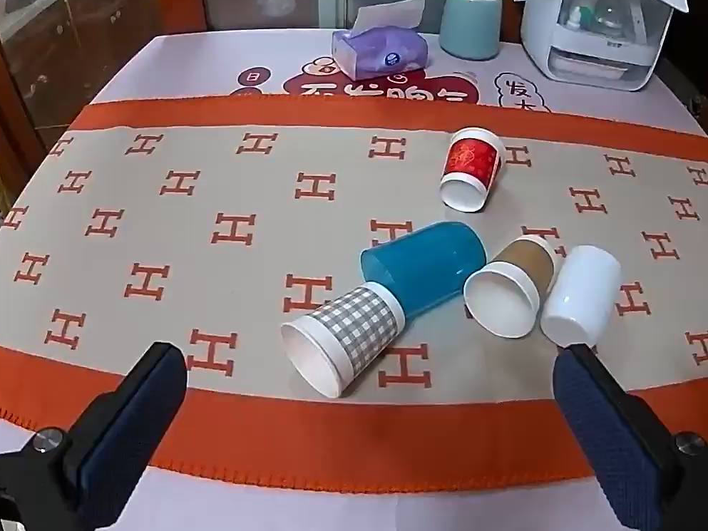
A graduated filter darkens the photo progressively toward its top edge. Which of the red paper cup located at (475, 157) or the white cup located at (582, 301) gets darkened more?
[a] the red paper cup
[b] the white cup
a
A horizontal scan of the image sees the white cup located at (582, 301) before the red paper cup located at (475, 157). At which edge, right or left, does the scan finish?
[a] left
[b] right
a
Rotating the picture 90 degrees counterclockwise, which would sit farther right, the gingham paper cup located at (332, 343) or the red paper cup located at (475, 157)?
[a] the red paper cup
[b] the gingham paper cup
b
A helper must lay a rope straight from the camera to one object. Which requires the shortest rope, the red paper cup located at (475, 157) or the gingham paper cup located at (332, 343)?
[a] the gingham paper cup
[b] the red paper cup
a
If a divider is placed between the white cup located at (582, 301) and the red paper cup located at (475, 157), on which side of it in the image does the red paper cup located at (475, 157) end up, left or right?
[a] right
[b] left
b
